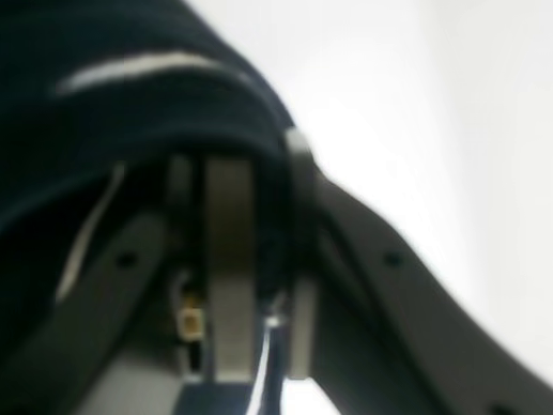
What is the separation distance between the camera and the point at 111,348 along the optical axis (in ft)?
0.23

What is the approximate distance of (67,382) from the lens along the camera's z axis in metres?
0.06

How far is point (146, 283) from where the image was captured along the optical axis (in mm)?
82

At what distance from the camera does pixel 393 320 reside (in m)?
0.07

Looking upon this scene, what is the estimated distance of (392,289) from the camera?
77 mm
